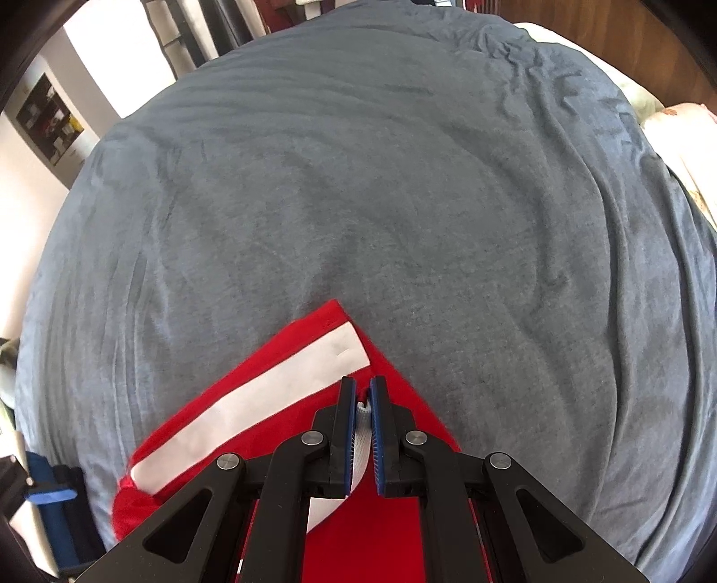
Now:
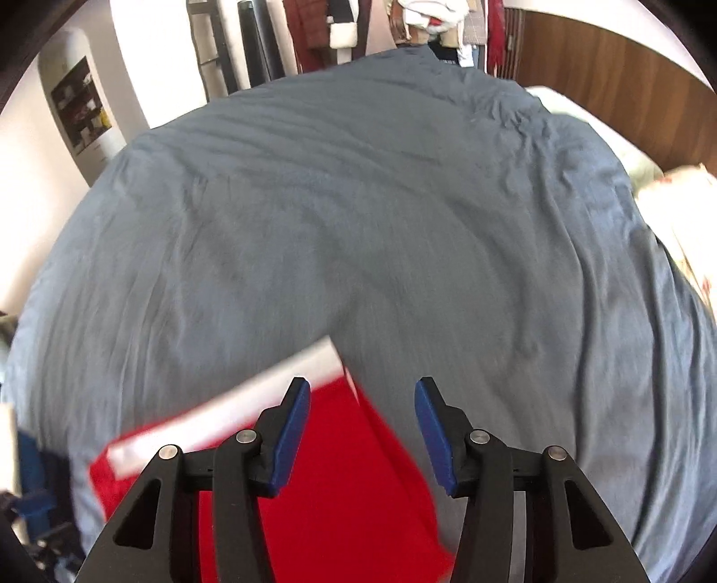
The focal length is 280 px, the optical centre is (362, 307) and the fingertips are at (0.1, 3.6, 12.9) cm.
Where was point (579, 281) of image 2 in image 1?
[600, 203]
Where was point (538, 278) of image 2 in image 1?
[556, 197]
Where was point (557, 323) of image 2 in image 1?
[583, 247]
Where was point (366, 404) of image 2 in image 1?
[379, 357]
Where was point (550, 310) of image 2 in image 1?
[573, 233]
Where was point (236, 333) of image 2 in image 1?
[222, 295]
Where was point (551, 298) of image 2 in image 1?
[572, 219]
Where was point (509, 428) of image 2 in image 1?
[546, 370]
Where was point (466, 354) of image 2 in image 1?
[487, 287]
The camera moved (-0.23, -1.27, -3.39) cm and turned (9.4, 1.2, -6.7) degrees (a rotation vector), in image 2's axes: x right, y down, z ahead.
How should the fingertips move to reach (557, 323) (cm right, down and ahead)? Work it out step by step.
Same point in image 1: (583, 247)
Lens distortion: too large to triangulate
Depth by eye ≈ 20.8 cm
Right of the camera ≈ 17.8 cm
Down from the camera ≈ 1.4 cm
Offset = (right, down, depth) - fingertips = (17.8, 1.4, 20.8) - (0.1, 3.6, 12.9) = (17.7, -2.2, 7.9) cm
Is that point where the fingertips would close? no
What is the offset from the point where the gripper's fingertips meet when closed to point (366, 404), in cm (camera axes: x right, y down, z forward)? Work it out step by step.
Same point in image 1: (379, 357)
Lens distortion: small
Without the rotation = (379, 357) rotated by (-9.4, -1.2, 6.7) degrees = (365, 408)
Shift in y = 408 - 404 = 4 px, too small to triangulate
Depth by eye ≈ 19.7 cm
Right of the camera ≈ 0.4 cm
Down from the camera ≈ 7.2 cm
Offset = (right, down, depth) - fingertips = (0.4, 7.2, 19.7) - (0.1, 3.6, 12.9) = (0.3, 3.6, 6.8) cm
Is that point where the fingertips would close? no
